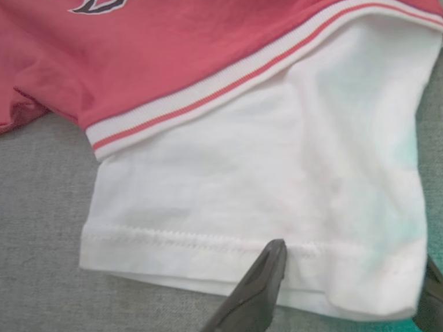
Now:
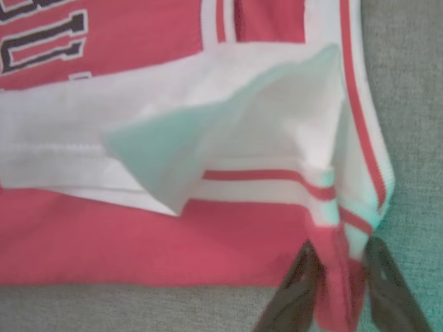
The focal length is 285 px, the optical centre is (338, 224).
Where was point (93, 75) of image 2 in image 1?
out of view
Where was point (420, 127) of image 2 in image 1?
out of view
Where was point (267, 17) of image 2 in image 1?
out of view
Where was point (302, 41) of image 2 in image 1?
out of view
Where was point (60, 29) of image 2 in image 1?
out of view
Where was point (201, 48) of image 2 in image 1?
out of view
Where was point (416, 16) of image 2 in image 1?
out of view
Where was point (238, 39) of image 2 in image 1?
out of view
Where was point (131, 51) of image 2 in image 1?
out of view
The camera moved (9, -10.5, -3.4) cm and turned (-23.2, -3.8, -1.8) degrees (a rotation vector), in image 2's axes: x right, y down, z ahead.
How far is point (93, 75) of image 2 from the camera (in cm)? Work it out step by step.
Match in image 1: out of view, so can't triangulate
Depth ≈ 12.0 cm
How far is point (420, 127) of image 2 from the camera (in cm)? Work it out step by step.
Match in image 1: out of view, so can't triangulate
Depth ≈ 10.9 cm
